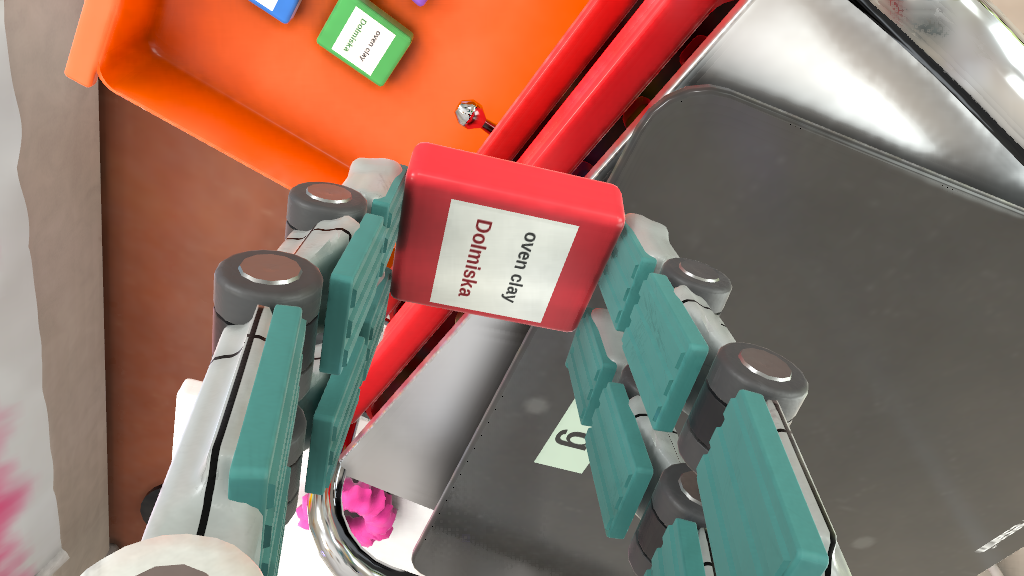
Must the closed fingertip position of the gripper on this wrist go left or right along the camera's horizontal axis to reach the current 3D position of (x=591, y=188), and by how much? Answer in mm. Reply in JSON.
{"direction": "right", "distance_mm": 23}

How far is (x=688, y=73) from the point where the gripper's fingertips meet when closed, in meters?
0.112

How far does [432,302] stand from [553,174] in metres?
0.046

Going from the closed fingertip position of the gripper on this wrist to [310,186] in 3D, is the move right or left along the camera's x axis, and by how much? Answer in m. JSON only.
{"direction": "left", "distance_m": 0.035}

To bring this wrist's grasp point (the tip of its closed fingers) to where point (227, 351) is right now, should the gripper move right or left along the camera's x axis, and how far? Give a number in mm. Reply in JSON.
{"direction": "left", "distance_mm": 33}

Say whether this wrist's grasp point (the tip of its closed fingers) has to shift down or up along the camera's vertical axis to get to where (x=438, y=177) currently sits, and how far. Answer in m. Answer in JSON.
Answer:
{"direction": "up", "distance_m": 0.030}

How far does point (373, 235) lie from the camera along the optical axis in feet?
0.372

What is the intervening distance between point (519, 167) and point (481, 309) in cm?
3.9

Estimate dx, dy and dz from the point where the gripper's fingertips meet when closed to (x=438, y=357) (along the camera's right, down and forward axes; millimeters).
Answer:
(-29, 26, 133)

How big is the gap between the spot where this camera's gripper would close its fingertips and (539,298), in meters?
0.018

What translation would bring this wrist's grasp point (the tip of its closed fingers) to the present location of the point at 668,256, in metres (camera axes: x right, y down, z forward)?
(0.038, -0.012, -0.011)

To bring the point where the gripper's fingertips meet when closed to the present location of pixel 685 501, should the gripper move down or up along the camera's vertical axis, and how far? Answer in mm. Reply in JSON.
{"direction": "down", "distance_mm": 33}

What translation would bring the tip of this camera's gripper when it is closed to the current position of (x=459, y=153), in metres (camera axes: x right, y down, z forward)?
(-0.008, -0.037, -0.001)

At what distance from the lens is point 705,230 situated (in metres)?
0.213

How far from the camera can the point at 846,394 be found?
0.261m

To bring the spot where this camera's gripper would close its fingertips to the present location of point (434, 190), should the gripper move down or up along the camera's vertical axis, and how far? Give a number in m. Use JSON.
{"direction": "up", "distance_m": 0.027}

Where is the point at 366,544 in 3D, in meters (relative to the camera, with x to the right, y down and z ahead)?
(-0.144, 0.253, 0.623)

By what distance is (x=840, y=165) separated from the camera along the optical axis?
198 mm

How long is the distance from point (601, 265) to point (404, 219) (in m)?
0.049

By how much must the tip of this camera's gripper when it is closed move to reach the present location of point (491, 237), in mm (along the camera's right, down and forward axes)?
(-1, -17, 0)
